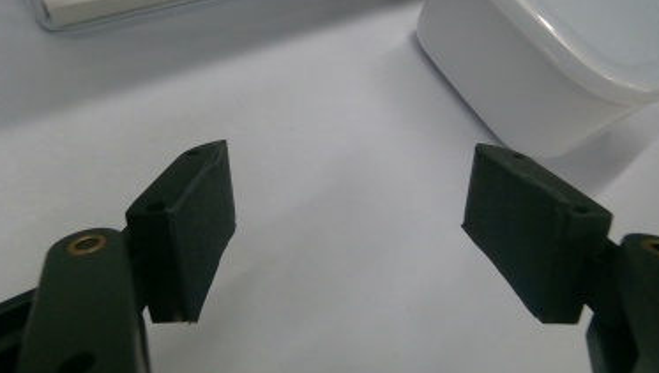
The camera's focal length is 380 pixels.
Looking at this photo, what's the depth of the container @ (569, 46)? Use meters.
0.15m
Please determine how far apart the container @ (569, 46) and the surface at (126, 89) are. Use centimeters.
19cm
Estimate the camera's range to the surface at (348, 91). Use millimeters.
205mm
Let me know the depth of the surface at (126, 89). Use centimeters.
17cm
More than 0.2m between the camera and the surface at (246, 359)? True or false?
False
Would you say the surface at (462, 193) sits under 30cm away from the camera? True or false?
True
